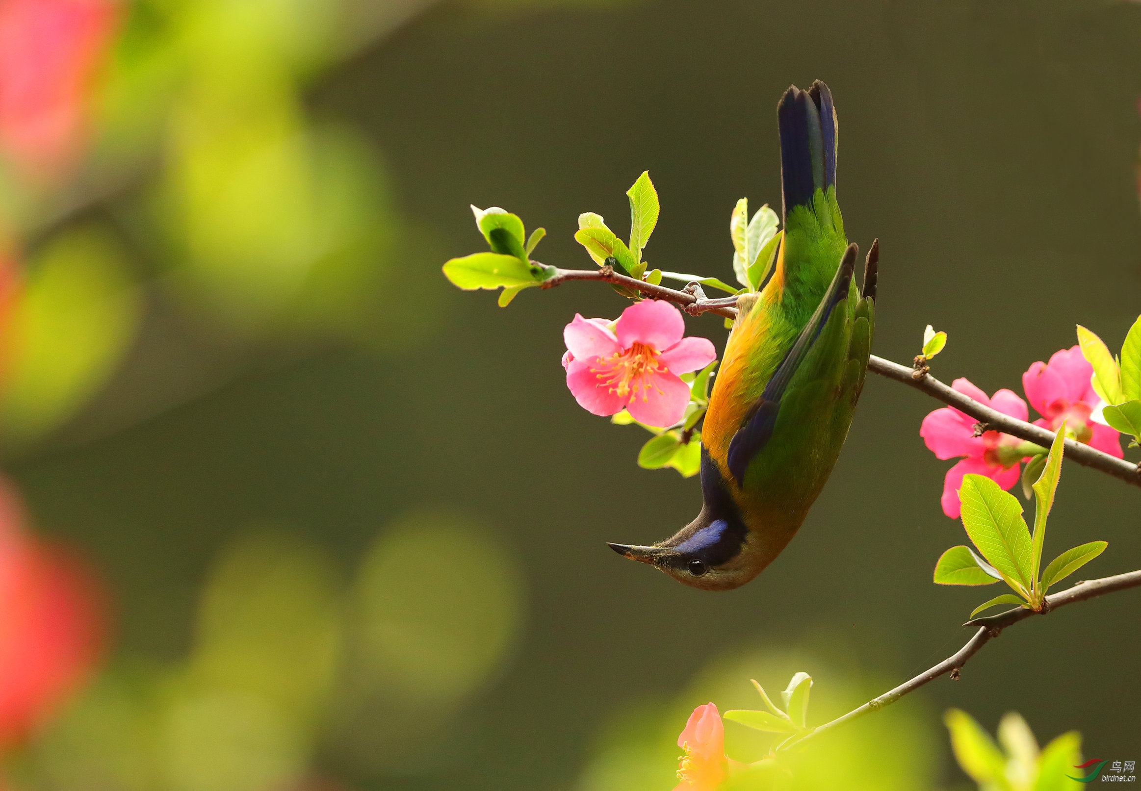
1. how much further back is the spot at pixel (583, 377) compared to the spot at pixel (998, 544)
65 mm.
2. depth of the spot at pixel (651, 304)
331 mm.
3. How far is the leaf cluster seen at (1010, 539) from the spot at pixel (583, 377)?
139 mm.
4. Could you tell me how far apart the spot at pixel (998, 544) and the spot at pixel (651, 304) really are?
118 mm.
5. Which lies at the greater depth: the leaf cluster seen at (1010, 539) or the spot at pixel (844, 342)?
The spot at pixel (844, 342).
